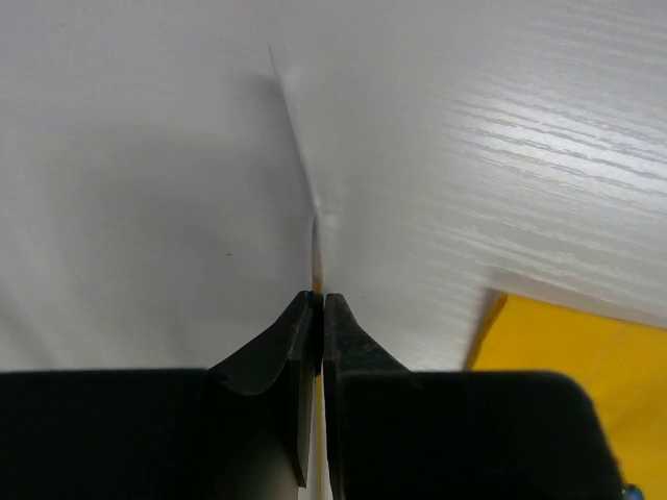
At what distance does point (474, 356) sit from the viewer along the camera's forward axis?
158 mm

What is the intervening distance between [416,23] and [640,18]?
0.073 meters

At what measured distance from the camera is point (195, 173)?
16.2 cm

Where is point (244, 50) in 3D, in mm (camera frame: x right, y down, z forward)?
(-35, -77, 152)

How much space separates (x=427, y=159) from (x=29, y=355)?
7.72 inches

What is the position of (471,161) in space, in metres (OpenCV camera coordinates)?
(0.049, -0.034, 0.148)

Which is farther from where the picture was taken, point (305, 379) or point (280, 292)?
point (280, 292)

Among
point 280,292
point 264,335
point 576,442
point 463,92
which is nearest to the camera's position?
point 576,442

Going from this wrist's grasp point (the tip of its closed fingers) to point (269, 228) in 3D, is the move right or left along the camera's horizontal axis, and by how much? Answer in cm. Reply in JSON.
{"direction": "left", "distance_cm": 2.1}

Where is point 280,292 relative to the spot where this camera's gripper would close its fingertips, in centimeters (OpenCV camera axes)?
(-1.7, -0.2, 1.5)

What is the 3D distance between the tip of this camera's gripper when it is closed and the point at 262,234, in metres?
0.036

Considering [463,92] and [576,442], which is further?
[463,92]

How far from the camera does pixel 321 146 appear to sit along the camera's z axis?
0.504ft

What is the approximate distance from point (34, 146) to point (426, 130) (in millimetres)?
161

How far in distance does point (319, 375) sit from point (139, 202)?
0.336 feet

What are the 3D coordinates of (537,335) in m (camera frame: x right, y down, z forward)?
(0.075, 0.030, 0.152)

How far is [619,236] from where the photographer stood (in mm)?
145

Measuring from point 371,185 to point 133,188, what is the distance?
0.097m

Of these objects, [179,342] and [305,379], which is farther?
[179,342]

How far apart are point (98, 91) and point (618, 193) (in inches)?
7.91

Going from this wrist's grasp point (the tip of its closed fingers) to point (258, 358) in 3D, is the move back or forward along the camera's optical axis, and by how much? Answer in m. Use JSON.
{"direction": "back", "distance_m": 0.065}

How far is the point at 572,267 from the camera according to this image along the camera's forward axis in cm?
14.9

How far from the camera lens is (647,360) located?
0.148m

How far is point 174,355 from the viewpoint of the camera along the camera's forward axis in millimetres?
176

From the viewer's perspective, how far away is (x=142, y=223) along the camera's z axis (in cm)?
16.8

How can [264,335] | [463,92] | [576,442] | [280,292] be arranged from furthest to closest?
[280,292] > [463,92] > [264,335] > [576,442]

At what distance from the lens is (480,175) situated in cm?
14.8
